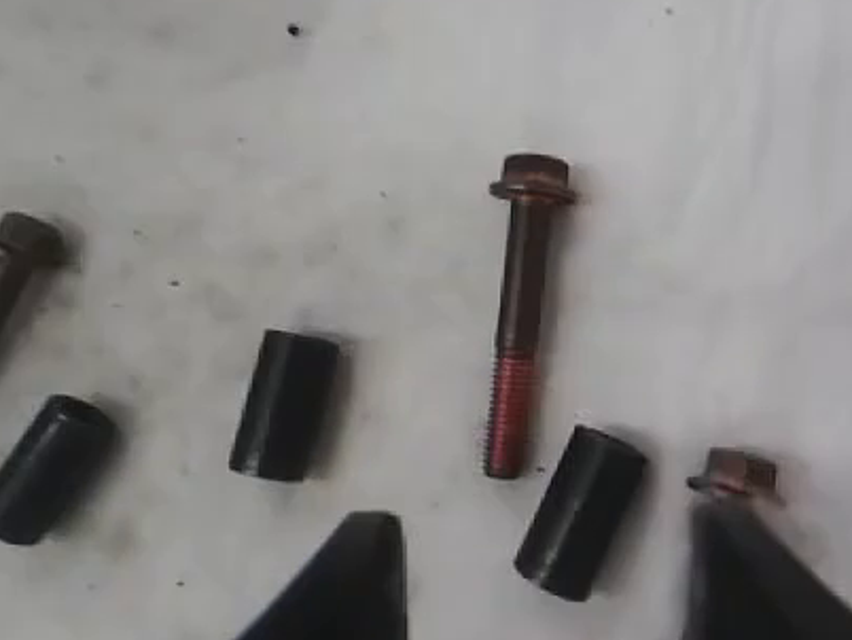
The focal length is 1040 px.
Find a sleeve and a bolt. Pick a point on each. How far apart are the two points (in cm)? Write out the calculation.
Sleeve: pixel (581, 507), depth ~ 21.7 cm
Bolt: pixel (524, 312), depth ~ 23.4 cm
Difference across the image ~ 4.2 cm
Depth difference = 23.4 - 21.7 = 1.7 cm
Straight-line distance = sqrt(difference across the image**2 + depth difference**2) = sqrt(4.2**2 + 1.7**2) = 4.5 cm
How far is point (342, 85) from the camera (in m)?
0.265
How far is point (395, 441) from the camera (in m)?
0.244
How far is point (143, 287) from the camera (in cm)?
26.8
